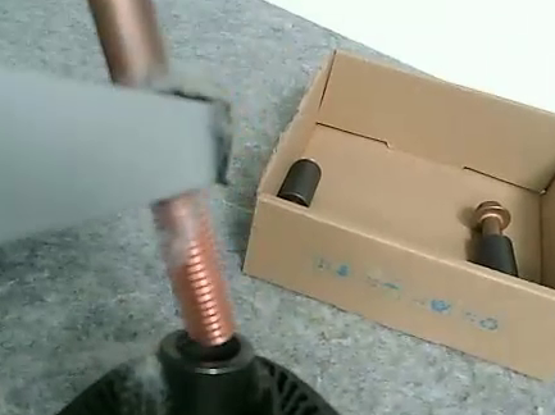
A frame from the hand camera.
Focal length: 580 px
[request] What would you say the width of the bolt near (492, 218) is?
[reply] 2.0 centimetres.
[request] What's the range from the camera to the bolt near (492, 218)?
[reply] 32.1 centimetres.
